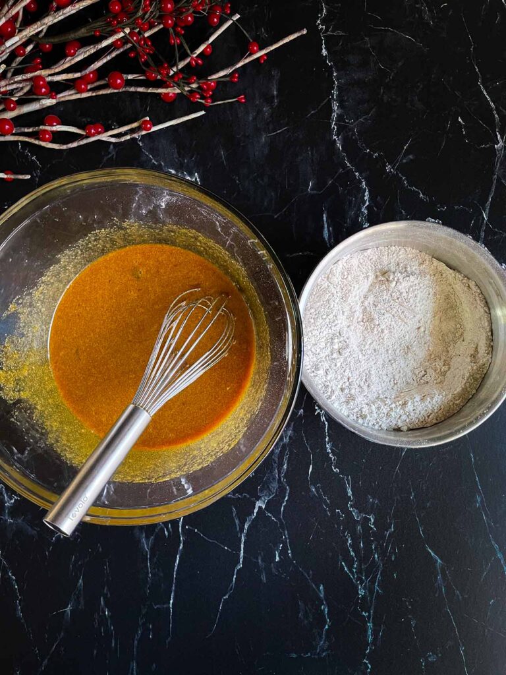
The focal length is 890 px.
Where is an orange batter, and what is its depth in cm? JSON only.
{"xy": [128, 339], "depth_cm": 71.4}
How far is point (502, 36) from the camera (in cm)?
77.3
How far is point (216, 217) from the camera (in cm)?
69.8
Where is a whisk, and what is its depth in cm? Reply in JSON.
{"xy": [149, 396], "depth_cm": 68.1}
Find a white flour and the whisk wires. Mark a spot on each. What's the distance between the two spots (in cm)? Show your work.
White flour: at (396, 338), depth ~ 72.6 cm
Whisk wires: at (182, 347), depth ~ 70.8 cm
Gap across the image ~ 17.3 cm
Depth gap = 72.6 - 70.8 = 1.8 cm
Distance = sqrt(gap across the image**2 + depth gap**2) = sqrt(17.3**2 + 1.8**2) = 17.4 cm
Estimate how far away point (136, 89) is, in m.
0.749
